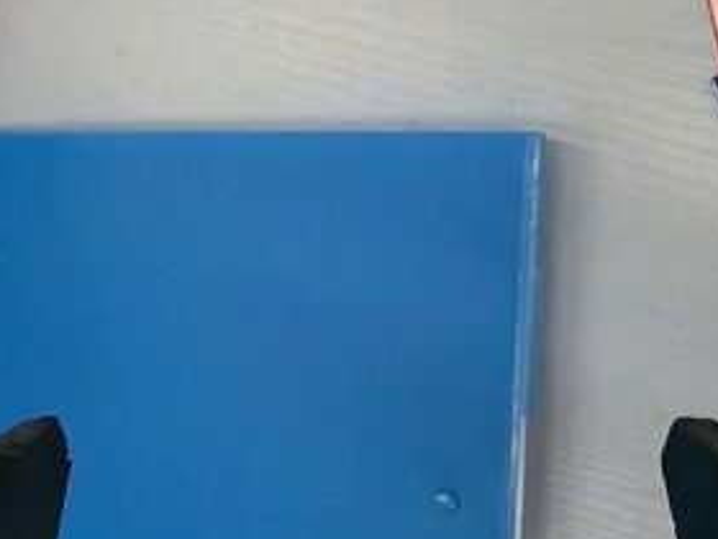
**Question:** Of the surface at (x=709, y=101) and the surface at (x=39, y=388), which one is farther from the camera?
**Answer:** surface at (x=39, y=388)

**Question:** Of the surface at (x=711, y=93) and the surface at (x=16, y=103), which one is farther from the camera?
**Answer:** surface at (x=16, y=103)

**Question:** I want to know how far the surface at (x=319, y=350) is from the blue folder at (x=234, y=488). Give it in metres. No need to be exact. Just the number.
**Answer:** 0.06

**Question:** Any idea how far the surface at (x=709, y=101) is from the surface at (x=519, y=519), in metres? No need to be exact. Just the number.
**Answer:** 0.14

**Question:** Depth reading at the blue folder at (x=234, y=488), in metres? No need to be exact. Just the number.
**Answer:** 0.35

